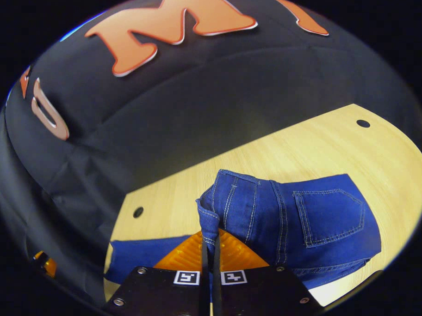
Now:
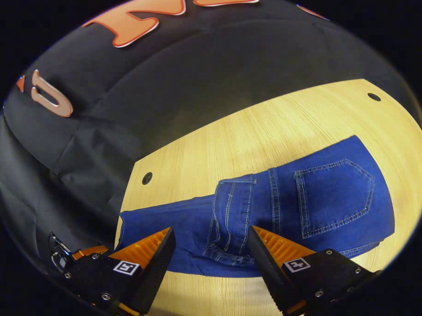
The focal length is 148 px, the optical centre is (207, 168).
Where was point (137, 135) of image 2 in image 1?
[130, 168]
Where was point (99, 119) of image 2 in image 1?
[94, 149]
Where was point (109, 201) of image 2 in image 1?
[99, 228]
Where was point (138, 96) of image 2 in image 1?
[133, 132]
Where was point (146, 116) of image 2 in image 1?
[140, 151]
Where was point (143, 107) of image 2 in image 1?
[138, 143]
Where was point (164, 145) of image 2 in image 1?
[156, 181]
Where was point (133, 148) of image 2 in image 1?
[125, 181]
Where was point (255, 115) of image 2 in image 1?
[244, 155]
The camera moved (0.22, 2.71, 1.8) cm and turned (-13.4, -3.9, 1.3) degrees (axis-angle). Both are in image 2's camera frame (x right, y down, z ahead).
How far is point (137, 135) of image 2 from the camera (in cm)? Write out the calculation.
In image 1: (130, 168)
Lens distortion: too large to triangulate
Depth ≈ 47.6 cm
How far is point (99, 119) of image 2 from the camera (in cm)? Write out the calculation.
In image 1: (94, 149)
Lens distortion: too large to triangulate
Depth ≈ 37.8 cm
